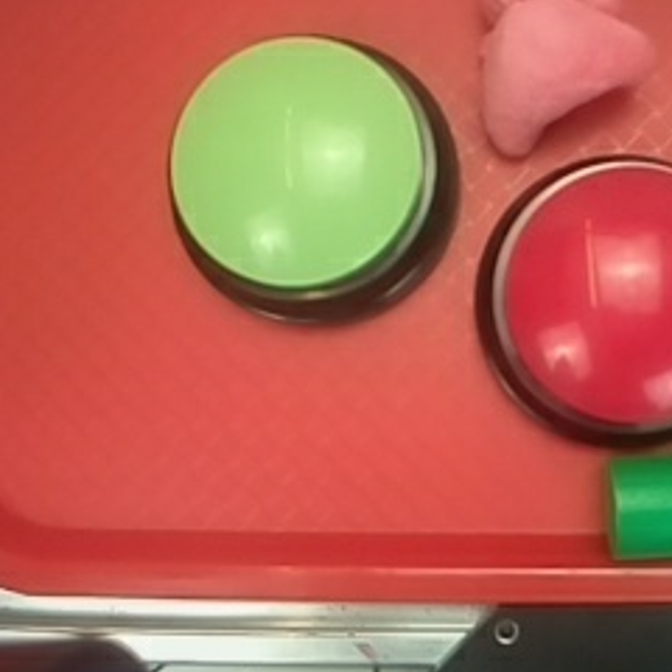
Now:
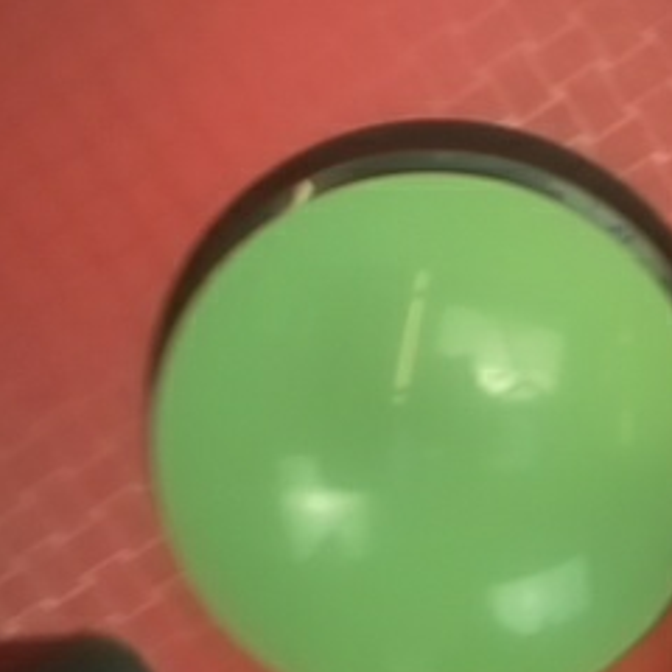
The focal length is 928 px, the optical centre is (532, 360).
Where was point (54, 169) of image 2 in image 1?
[114, 111]
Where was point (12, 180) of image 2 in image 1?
[94, 121]
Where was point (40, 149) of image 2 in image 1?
[106, 103]
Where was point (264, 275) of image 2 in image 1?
[211, 94]
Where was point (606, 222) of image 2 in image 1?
[351, 44]
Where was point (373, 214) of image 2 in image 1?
[251, 59]
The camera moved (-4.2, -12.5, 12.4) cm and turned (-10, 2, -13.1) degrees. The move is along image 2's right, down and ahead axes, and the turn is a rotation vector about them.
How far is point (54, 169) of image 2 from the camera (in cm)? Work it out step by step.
In image 1: (114, 111)
Lens distortion: too large to triangulate
Estimated depth: about 13.6 cm
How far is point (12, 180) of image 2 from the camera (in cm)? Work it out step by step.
In image 1: (94, 121)
Lens distortion: too large to triangulate
Estimated depth: about 13.6 cm
